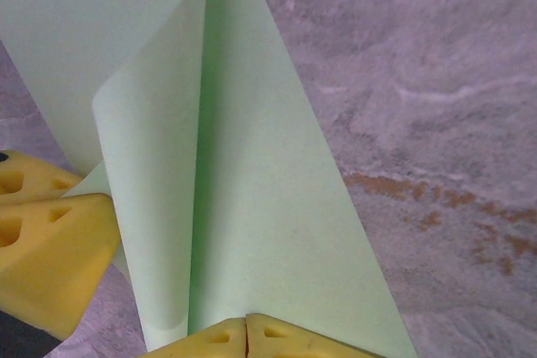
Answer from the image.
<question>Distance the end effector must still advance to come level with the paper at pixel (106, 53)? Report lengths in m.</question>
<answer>0.028 meters.</answer>
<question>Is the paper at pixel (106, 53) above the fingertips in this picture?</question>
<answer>Yes.</answer>
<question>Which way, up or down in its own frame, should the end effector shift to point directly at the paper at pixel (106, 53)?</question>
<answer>Up.</answer>
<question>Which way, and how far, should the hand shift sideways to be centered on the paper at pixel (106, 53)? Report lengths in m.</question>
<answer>Left: 0.035 meters.</answer>
